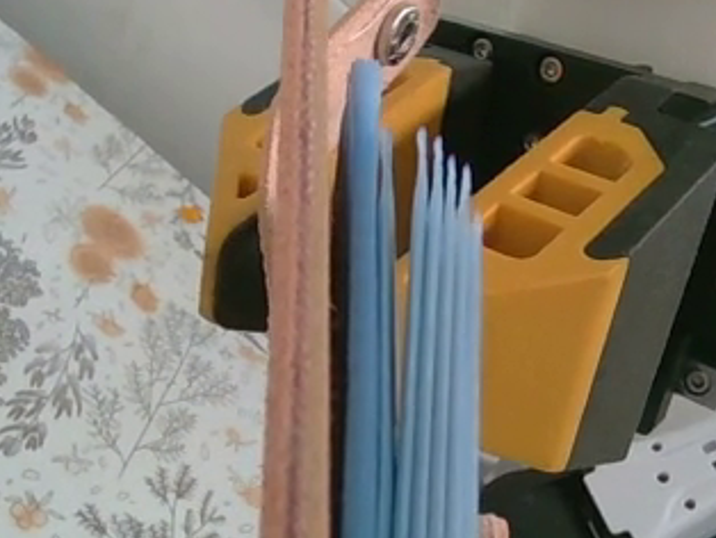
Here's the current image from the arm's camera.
- camera depth of the blue inner leaves near (418, 434): 66 mm.
- the point at (137, 55) z-depth: 797 mm.
- depth reading for the point at (90, 365): 506 mm.
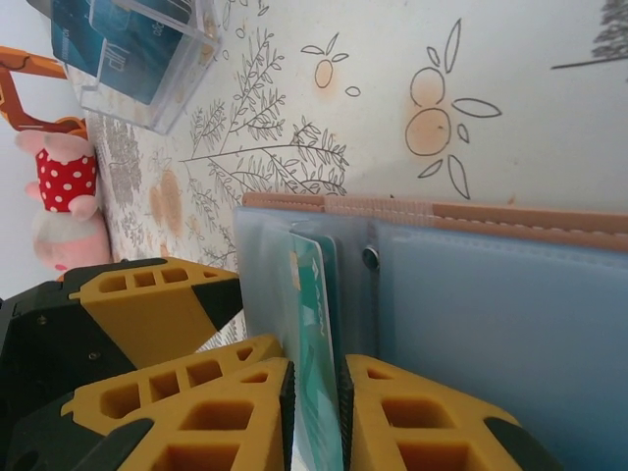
- camera depth of the raised card near (313, 294): 113 mm.
- the point at (169, 26) z-depth: 159 mm.
- depth reading for the point at (176, 267): 166 mm.
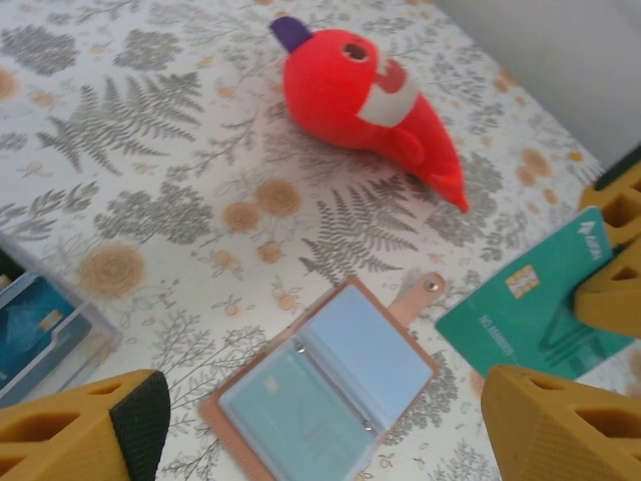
- camera depth of the green card near (520, 311): 121 mm.
- the point at (273, 136) z-depth: 388 mm.
- depth reading for the point at (123, 25): 394 mm.
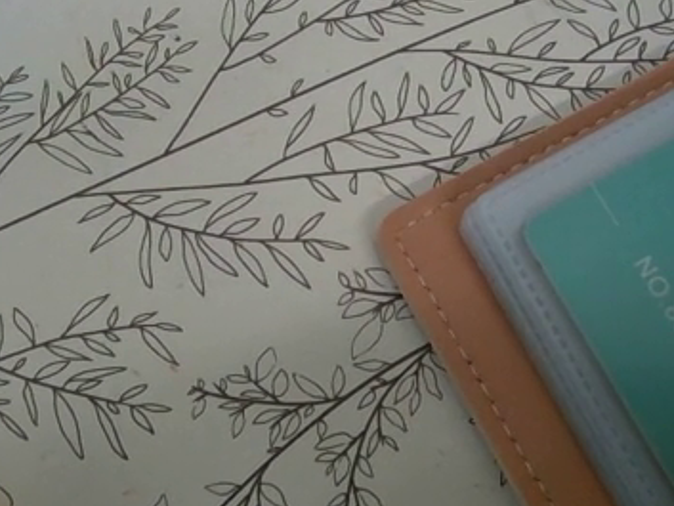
- camera depth of the card holder near (464, 352): 111 mm.
- the point at (491, 468) z-depth: 113 mm.
- depth reading for the point at (275, 451): 113 mm.
